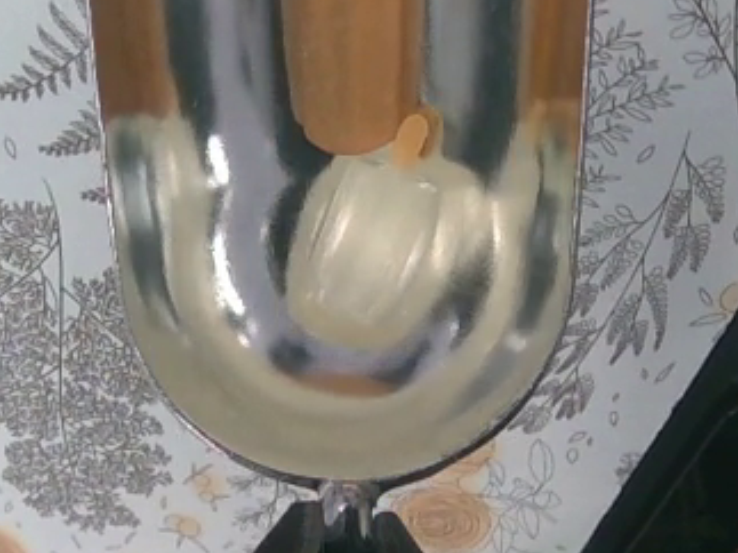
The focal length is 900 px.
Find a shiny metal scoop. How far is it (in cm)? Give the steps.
Location: (337, 35)
Edges: (110, 170), (576, 170)
Apparent size = 576 - 110 = 466 px
Physical size: about 6.0 cm
Distance = focal length * physical size / apparent size = 900 * 6.0 / 466 = 11.6 cm
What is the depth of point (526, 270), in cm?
11.7
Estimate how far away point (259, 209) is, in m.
0.12
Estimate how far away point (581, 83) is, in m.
0.11
